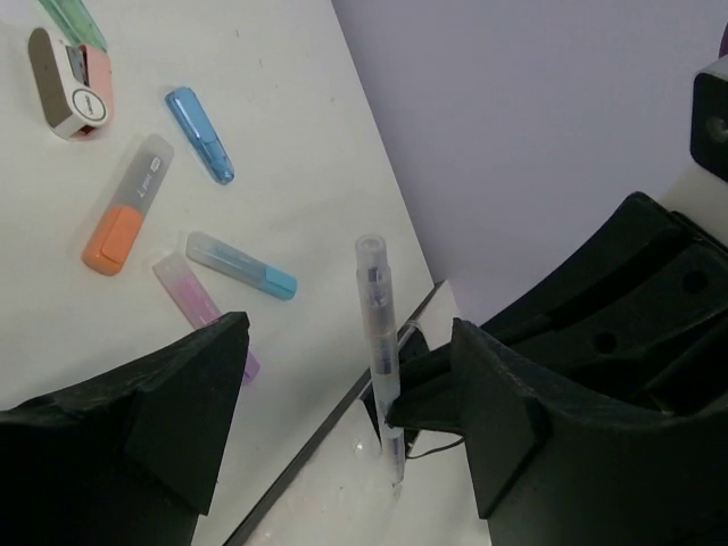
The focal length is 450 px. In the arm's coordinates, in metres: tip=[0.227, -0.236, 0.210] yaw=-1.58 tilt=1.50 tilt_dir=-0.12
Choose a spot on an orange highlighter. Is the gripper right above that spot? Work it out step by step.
Orange highlighter: at (109, 245)
Spot straight below the gripper: (345, 326)
Gap right in the image ≈ -0.007 m
Gap up in the image ≈ 0.098 m
Image right, in the arm's axes = (cos(yaw), sin(yaw)) = (cos(-1.58), sin(-1.58)) = (-0.009, -1.000)
Image up, in the arm's axes = (-sin(yaw), cos(yaw)) = (1.000, -0.009)
Move = gap right × image right + gap up × image up = -0.007 × (-0.009, -1.000) + 0.098 × (1.000, -0.009) = (0.098, 0.006) m
Goal = tip + move = (0.227, -0.236) + (0.098, 0.006) = (0.325, -0.230) m
Length of the move = √(0.098² + 0.006²) = 0.098 m
Lined up (within 0.02 m)? 0.098 ≥ 0.02, so no
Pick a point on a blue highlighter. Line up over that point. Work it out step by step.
Blue highlighter: at (183, 102)
Spot straight below the gripper: (345, 326)
Gap right in the image ≈ 0.006 m, ignoring height (the point only appears left of the landing spot because of the viewpoint)
Gap up in the image ≈ 0.248 m
Image right, in the arm's axes = (cos(yaw), sin(yaw)) = (cos(-1.58), sin(-1.58)) = (-0.009, -1.000)
Image up, in the arm's axes = (-sin(yaw), cos(yaw)) = (1.000, -0.009)
Move = gap right × image right + gap up × image up = 0.006 × (-0.009, -1.000) + 0.248 × (1.000, -0.009) = (0.248, -0.008) m
Goal = tip + move = (0.227, -0.236) + (0.248, -0.008) = (0.475, -0.244) m
Length of the move = √(0.248² + (-0.008)²) = 0.248 m
Lined up before the move (within 0.02 m)? 0.248 ≥ 0.02, so no
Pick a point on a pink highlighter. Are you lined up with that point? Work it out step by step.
Pink highlighter: at (173, 272)
Spot straight below the gripper: (345, 326)
Gap right in the image ≈ 0.044 m, ignoring height (the point only appears left of the landing spot because of the viewpoint)
Gap up in the image ≈ 0.107 m
Image right, in the arm's axes = (cos(yaw), sin(yaw)) = (cos(-1.58), sin(-1.58)) = (-0.009, -1.000)
Image up, in the arm's axes = (-sin(yaw), cos(yaw)) = (1.000, -0.009)
Move = gap right × image right + gap up × image up = 0.044 × (-0.009, -1.000) + 0.107 × (1.000, -0.009) = (0.107, -0.045) m
Goal = tip + move = (0.227, -0.236) + (0.107, -0.045) = (0.334, -0.281) m
Length of the move = √(0.107² + (-0.045)²) = 0.116 m
Lined up (within 0.02 m)? 0.116 ≥ 0.02, so no
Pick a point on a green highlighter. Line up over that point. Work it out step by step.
Green highlighter: at (84, 25)
Spot straight below the gripper: (345, 326)
Gap right in the image ≈ -0.074 m
Gap up in the image ≈ 0.243 m
Image right, in the arm's axes = (cos(yaw), sin(yaw)) = (cos(-1.58), sin(-1.58)) = (-0.009, -1.000)
Image up, in the arm's axes = (-sin(yaw), cos(yaw)) = (1.000, -0.009)
Move = gap right × image right + gap up × image up = -0.074 × (-0.009, -1.000) + 0.243 × (1.000, -0.009) = (0.244, 0.072) m
Goal = tip + move = (0.227, -0.236) + (0.244, 0.072) = (0.471, -0.164) m
Length of the move = √(0.244² + 0.072²) = 0.254 m
Lined up before the move (within 0.02 m)? 0.254 ≥ 0.02, so no
